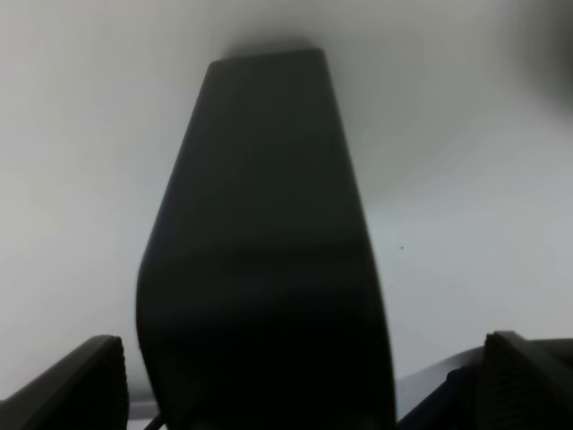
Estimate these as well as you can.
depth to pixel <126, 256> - 21.5 cm
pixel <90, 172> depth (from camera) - 19.3 cm
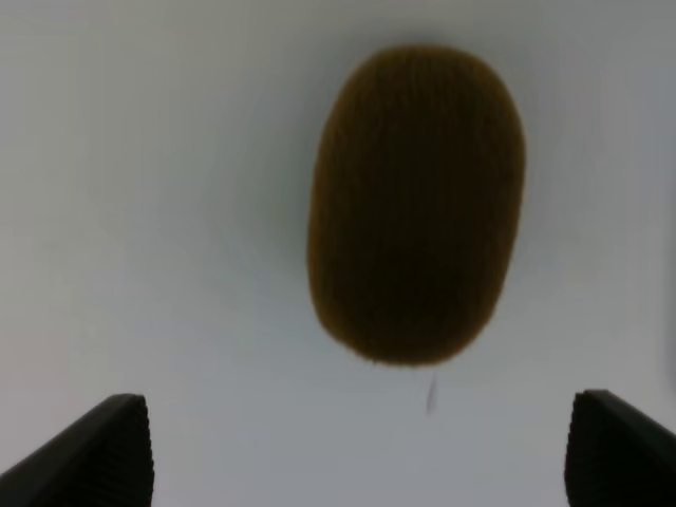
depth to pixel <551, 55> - 19.2 cm
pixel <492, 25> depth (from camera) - 18.9 cm
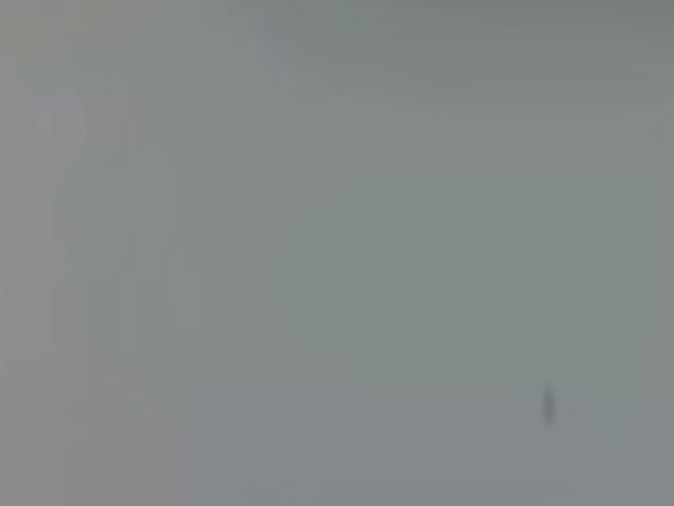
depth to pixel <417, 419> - 41.8 cm
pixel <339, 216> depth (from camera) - 45.6 cm
